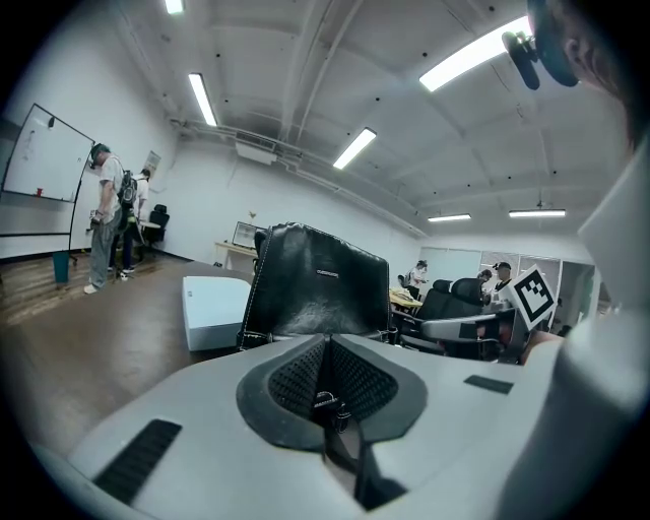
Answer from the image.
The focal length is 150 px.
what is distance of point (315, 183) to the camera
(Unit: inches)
approximately 152.6 in

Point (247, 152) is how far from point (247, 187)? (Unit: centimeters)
approximately 82.4 cm

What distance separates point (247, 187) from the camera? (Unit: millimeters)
approximately 3327 mm

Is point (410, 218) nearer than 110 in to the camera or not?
nope

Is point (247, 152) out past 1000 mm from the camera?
yep

